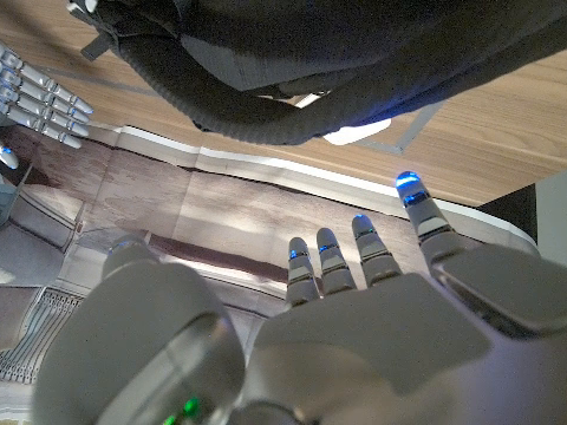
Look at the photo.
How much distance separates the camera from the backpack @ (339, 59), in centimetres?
22.3 cm

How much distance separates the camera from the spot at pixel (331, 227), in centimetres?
59.7 cm

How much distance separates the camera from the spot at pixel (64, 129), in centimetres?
41.7 cm

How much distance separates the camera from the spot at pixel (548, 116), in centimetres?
32.4 cm

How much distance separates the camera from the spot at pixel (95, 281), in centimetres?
60.3 cm

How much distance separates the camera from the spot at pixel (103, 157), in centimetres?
66.0 cm

